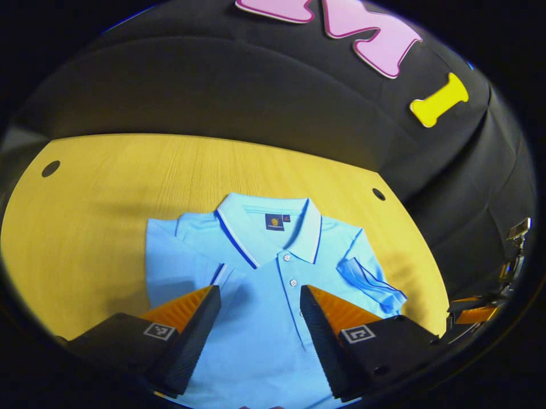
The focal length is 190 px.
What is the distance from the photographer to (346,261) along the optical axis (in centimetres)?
25.3

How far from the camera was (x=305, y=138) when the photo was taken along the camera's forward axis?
37.1cm

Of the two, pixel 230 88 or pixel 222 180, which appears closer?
pixel 230 88

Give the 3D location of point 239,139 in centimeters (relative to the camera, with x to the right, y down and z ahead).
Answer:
(-6.7, -15.3, 34.4)

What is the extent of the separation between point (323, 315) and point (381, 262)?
0.270 metres

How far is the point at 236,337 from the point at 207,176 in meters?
0.265

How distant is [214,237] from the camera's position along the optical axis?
0.210m

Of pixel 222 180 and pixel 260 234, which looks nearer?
pixel 260 234

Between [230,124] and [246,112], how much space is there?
0.132 feet

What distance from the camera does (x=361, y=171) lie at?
0.540 m

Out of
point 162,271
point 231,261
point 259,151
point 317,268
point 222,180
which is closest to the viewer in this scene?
point 162,271

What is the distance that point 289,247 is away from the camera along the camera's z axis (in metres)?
0.233

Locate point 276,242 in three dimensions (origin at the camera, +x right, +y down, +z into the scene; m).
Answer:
(0.005, 0.059, 0.238)

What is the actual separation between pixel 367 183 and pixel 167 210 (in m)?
0.529

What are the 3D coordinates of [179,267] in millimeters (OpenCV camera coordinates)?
(-101, 78, 165)

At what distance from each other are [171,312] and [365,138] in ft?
1.675

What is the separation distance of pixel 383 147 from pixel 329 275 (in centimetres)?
44.6

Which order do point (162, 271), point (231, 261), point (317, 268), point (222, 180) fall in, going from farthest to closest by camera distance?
point (222, 180)
point (317, 268)
point (231, 261)
point (162, 271)

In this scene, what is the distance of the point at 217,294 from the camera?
0.131 m

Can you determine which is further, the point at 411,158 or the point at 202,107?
the point at 411,158

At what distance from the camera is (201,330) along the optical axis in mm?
80

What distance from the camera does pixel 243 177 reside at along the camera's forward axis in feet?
1.022

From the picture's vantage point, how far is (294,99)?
0.846ft
